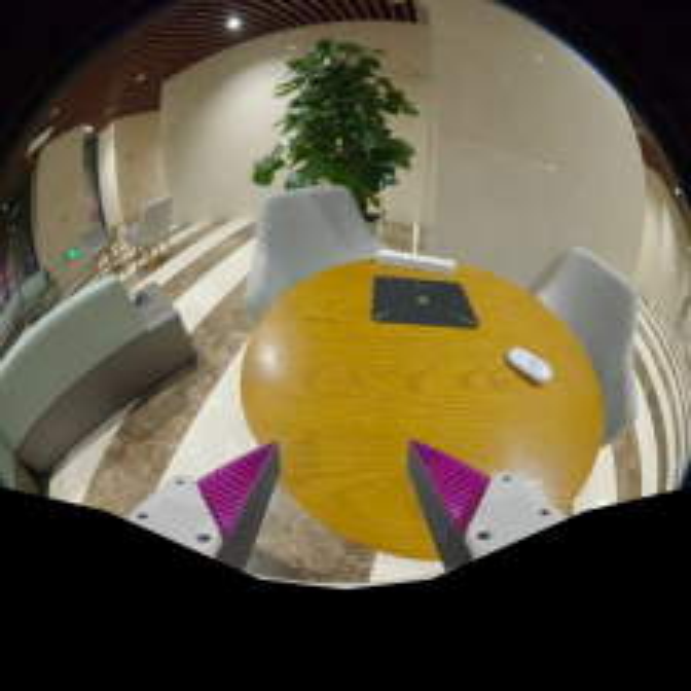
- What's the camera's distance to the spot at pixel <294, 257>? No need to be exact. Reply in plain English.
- From the lens, the spot at pixel <294, 257> is about 125 centimeters away.
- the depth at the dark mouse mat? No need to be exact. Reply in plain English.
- The distance between the lens and the dark mouse mat is 63 centimeters.
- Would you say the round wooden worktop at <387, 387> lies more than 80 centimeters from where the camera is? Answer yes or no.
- no
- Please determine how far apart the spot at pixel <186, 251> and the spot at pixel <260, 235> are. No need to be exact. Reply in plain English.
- From the spot at pixel <186, 251> to the spot at pixel <260, 235> it is 274 centimeters.
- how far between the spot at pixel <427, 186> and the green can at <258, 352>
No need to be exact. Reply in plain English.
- I can't answer that: there isn't a green can in the photo.
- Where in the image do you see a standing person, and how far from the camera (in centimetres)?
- I can't see the standing person here.
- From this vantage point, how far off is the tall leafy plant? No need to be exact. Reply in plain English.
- The camera sees the tall leafy plant at a depth of 119 centimeters.
